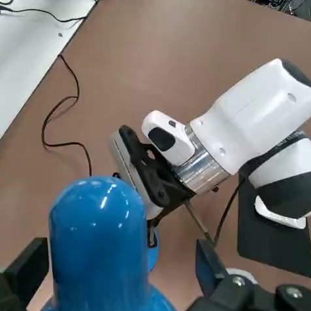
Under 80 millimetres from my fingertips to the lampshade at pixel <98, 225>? yes
